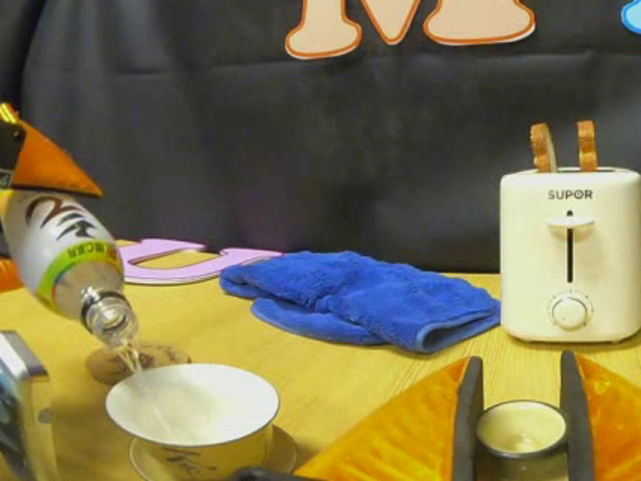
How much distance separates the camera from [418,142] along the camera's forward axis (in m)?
0.685

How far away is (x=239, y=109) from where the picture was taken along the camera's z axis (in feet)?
2.683

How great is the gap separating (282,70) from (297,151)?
0.154 metres

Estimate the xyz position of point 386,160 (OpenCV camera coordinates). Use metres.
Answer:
(0.099, -0.136, 0.717)

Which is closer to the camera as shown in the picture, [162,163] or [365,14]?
[365,14]

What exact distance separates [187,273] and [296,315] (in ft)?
0.979

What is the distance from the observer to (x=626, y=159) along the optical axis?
537 mm

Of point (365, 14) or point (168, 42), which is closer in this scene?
point (365, 14)

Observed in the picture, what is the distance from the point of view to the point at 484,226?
673 millimetres

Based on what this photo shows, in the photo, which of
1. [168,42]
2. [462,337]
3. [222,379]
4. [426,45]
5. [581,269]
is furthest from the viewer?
[168,42]

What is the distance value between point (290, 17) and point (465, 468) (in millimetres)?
794

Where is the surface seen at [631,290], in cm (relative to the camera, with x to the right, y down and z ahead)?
(25.5, 5.9, 34.6)

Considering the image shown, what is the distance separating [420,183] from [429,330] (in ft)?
1.134

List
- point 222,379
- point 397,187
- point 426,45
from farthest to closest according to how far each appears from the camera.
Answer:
1. point 397,187
2. point 426,45
3. point 222,379

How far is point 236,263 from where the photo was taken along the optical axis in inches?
33.05

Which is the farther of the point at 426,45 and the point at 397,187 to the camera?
the point at 397,187

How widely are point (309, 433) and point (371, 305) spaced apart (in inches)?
7.57

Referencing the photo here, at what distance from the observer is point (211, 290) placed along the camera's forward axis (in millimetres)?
697

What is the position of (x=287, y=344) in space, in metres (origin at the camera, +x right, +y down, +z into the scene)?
(-0.039, 0.117, 0.483)

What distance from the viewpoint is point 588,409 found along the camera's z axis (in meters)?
0.101

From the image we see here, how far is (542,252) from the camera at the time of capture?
0.377m

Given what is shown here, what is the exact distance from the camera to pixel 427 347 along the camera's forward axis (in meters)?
0.428

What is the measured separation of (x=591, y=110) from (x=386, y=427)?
2.024 feet
